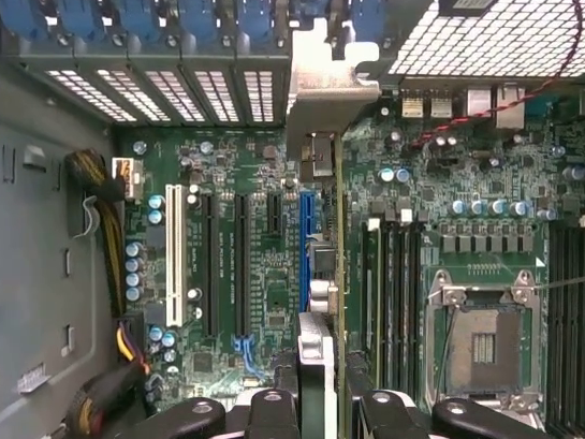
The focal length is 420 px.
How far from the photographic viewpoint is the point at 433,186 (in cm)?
27.2

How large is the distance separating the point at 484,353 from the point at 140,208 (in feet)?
0.788

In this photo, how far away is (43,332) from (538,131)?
0.306m

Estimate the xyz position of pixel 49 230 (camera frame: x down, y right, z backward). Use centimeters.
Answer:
(0.5, -11.2, -19.4)

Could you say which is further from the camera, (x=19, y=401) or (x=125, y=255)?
(x=125, y=255)

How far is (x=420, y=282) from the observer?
26.9cm

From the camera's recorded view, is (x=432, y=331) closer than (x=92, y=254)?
No

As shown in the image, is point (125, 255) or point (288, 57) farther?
point (125, 255)

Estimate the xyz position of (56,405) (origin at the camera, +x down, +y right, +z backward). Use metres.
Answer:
(0.087, -0.111, -0.193)

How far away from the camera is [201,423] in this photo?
0.092 metres

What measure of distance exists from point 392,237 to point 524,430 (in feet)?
0.595

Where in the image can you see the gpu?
[322,331]

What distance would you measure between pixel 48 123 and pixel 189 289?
0.121m

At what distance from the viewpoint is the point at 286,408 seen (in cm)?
10.1

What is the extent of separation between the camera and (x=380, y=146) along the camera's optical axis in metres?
0.272

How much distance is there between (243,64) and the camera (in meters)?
0.170

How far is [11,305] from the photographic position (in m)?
0.164

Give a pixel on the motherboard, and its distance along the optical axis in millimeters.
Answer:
[243,245], 266 millimeters

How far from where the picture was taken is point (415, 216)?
0.257 meters
